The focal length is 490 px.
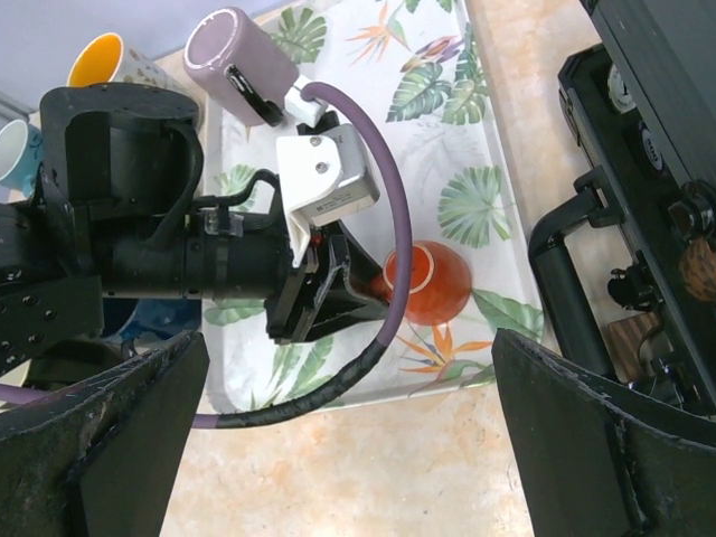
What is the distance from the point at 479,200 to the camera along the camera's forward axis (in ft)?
1.288

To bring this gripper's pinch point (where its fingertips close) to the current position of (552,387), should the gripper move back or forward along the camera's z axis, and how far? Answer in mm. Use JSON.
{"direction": "back", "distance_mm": 44}

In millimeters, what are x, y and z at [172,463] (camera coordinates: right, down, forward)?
(-47, 50, 122)

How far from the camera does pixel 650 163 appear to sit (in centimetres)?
30.2

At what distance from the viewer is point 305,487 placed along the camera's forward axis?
1.292ft

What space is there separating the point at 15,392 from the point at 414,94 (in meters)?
0.382

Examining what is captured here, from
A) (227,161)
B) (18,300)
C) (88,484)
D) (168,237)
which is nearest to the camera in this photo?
(88,484)

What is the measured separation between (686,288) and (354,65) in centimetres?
37.0

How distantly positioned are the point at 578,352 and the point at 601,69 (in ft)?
0.637

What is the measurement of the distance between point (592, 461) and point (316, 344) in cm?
34.6

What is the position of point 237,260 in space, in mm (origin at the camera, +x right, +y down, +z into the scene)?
(-72, -5, 289)

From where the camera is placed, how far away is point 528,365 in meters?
0.119

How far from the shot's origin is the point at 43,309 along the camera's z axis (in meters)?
0.232

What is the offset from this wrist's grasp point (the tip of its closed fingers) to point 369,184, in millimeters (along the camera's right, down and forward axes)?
(9, -64, 95)

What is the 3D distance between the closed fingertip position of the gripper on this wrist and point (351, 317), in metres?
0.209

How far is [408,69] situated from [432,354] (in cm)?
27.2

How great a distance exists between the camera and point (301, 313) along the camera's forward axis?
0.311 m

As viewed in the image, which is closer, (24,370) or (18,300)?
(18,300)

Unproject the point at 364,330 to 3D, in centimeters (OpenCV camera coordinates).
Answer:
(0.5, 5.2, 40.6)

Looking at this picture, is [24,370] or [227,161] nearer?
[24,370]

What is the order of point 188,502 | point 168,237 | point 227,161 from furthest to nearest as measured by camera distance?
point 227,161
point 188,502
point 168,237

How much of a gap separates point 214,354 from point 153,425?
0.374 m

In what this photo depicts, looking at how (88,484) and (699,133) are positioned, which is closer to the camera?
(88,484)

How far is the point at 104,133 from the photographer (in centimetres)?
22.8

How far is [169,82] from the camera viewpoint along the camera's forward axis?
1.827 ft

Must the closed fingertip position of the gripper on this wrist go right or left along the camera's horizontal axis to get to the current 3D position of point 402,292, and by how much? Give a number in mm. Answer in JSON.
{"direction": "right", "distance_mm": 24}

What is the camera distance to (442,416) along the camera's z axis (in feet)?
1.185
